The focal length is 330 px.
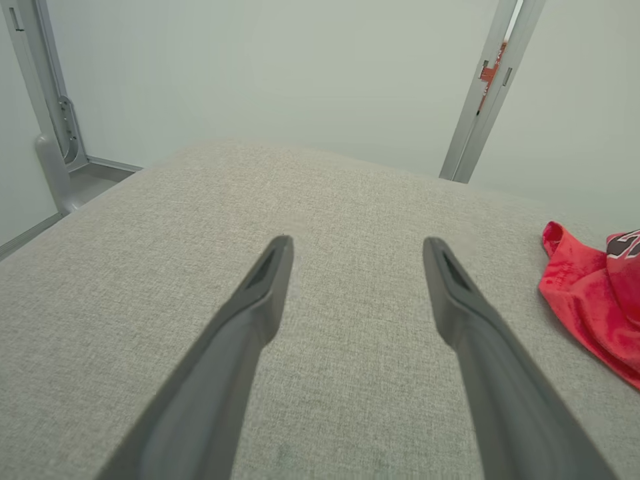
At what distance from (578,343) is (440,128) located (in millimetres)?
572

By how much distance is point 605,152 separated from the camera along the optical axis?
2.058ft

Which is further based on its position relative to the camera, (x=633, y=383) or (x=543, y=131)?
(x=543, y=131)

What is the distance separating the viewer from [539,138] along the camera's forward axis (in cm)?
64.8

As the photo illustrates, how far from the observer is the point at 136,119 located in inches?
33.56

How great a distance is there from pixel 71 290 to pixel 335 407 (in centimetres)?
19.2

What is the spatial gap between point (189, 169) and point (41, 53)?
0.747m

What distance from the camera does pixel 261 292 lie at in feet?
0.272

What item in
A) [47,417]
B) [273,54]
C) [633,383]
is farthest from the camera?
[273,54]

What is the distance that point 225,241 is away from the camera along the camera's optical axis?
27.9cm

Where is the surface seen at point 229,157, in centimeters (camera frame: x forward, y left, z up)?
(41.8, 11.4, 10.5)

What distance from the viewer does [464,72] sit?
24.28 inches

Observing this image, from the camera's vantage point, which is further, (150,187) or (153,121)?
(153,121)

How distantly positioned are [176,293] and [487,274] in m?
0.248

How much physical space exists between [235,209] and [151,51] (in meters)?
0.657

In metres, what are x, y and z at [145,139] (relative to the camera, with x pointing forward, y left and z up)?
(0.878, 0.456, 0.265)

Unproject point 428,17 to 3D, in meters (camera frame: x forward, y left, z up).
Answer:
(0.580, -0.204, 0.422)

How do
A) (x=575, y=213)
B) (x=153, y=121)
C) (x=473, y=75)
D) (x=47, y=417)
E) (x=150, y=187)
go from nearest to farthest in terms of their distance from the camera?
(x=47, y=417), (x=150, y=187), (x=575, y=213), (x=473, y=75), (x=153, y=121)

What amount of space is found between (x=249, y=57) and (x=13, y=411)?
71.6 centimetres

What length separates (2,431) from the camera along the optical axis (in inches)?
6.49

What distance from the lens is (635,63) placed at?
1.739 ft

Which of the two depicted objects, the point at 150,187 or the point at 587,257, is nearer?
the point at 587,257

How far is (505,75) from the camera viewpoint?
1.970ft
